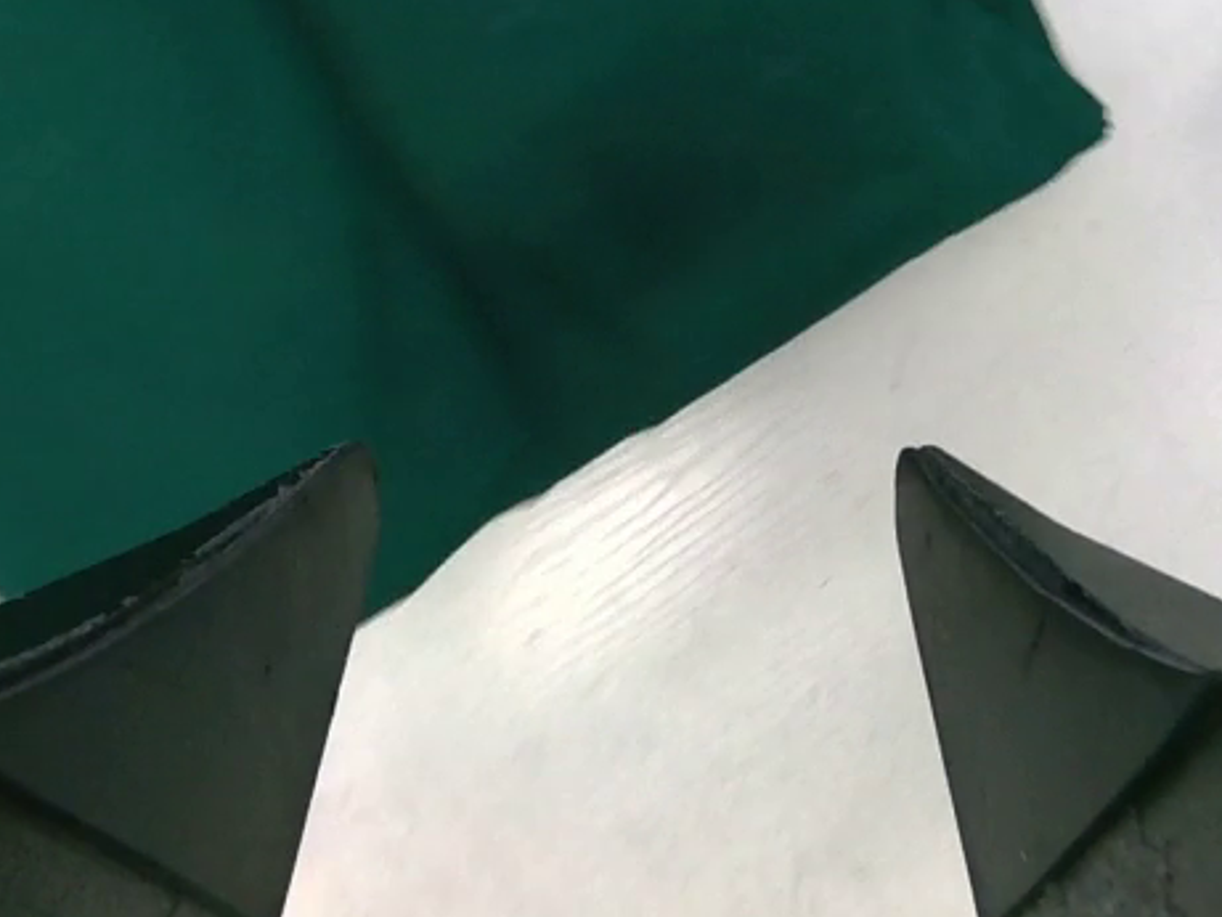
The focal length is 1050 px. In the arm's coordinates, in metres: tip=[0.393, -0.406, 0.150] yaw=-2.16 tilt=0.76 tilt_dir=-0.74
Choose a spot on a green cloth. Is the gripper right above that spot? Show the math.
Green cloth: at (417, 78)
Going straight down, the gripper lands at: (592, 344)
Gap right in the picture ≈ -0.042 m
Gap up in the picture ≈ 0.067 m
Picture right, in the arm's axes = (cos(yaw), sin(yaw)) = (cos(-2.16), sin(-2.16)) = (-0.556, -0.831)
Picture up, in the arm's axes = (-sin(yaw), cos(yaw)) = (0.831, -0.556)
Move = gap right * picture right + gap up * picture up = -0.042 * (-0.556, -0.831) + 0.067 * (0.831, -0.556) = (0.079, -0.002) m
Goal = tip + move = (0.393, -0.406) + (0.079, -0.002) = (0.472, -0.408) m
Length of the move = sqrt(0.079^2 + (-0.002)^2) = 0.079 m
Lined up (within 0.02 m)? 0.079 >= 0.02, so no
